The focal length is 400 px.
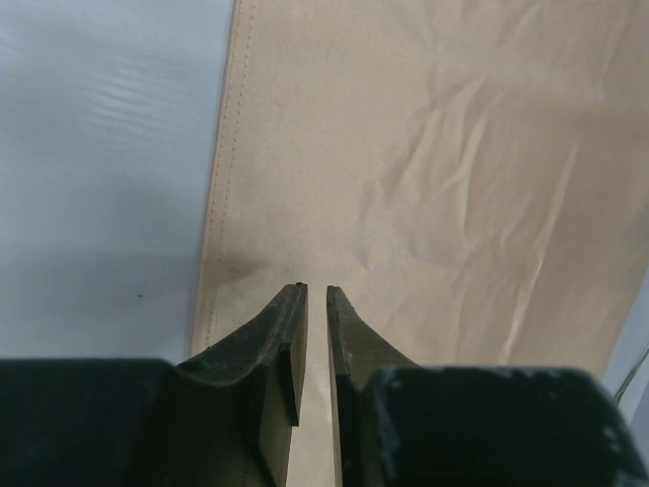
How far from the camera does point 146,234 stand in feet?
0.441

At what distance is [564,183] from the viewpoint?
283mm

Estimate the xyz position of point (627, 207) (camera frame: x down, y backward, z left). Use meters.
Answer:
(-0.037, -0.360, -0.274)

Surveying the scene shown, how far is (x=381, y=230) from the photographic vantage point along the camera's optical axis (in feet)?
0.643

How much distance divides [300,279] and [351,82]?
86mm

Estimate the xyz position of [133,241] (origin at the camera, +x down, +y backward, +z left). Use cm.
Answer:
(-0.2, -13.3, 6.6)

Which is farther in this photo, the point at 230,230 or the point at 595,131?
the point at 595,131

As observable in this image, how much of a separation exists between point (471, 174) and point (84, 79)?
0.185m

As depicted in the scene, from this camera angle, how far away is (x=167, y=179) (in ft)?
0.436

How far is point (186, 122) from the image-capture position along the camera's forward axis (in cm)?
13.1

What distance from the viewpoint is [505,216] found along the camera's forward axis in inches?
9.95

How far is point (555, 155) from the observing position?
10.44 inches

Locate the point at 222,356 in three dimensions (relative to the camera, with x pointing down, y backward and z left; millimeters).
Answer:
(22, -78, 21)

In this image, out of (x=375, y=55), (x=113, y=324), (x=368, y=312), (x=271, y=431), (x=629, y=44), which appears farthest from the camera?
(x=629, y=44)

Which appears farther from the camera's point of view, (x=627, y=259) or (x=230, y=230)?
(x=627, y=259)

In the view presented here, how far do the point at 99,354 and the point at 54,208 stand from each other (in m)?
0.053

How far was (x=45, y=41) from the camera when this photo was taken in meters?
0.105

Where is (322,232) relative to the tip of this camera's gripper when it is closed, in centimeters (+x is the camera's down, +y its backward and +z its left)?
(-2.3, -2.7, -0.2)

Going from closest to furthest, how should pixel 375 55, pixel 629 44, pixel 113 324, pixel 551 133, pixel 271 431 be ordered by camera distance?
1. pixel 271 431
2. pixel 113 324
3. pixel 375 55
4. pixel 551 133
5. pixel 629 44

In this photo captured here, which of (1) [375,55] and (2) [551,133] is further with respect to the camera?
(2) [551,133]

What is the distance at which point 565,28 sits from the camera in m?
0.230

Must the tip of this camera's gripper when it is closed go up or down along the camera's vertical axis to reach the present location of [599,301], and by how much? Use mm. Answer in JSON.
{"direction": "down", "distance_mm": 38}

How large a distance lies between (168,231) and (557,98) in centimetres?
24.3

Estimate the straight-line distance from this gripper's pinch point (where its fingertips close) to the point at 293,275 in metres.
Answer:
0.027

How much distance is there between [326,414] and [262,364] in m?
0.155

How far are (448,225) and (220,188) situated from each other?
5.24 inches

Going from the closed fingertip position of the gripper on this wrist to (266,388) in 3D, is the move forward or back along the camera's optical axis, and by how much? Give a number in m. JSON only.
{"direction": "back", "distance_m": 0.079}
